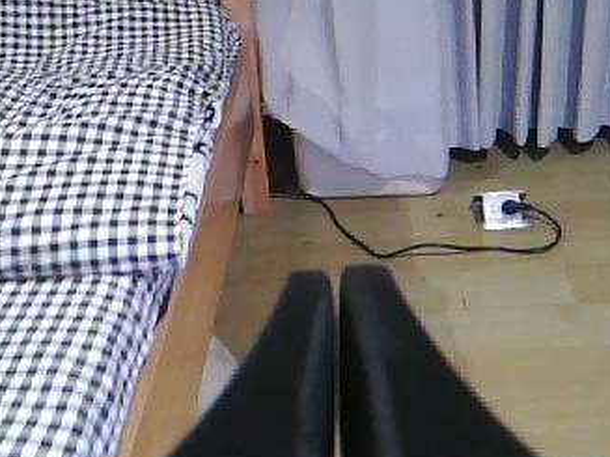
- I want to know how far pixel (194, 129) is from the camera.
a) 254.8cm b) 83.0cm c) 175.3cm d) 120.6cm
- d
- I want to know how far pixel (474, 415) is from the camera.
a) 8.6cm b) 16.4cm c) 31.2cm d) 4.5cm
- a
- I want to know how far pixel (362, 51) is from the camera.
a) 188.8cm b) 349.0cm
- a
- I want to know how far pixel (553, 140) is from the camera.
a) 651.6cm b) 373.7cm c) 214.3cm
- c
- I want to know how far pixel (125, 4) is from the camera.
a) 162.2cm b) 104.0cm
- a
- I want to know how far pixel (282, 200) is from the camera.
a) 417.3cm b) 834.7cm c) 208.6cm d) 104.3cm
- c
